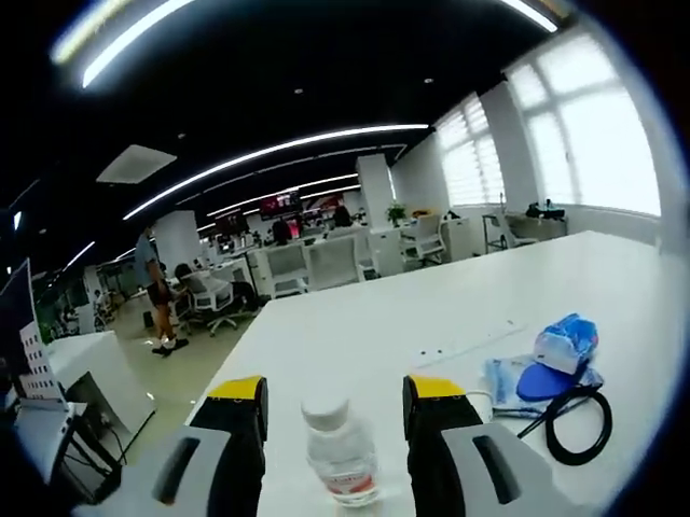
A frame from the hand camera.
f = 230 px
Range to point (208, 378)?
1819 millimeters or so.
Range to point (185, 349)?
2492 millimeters or so.
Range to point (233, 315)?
3094 millimeters or so.
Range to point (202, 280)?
2464 millimeters or so.
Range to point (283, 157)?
4566 millimeters or so.
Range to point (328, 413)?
121 millimeters or so.
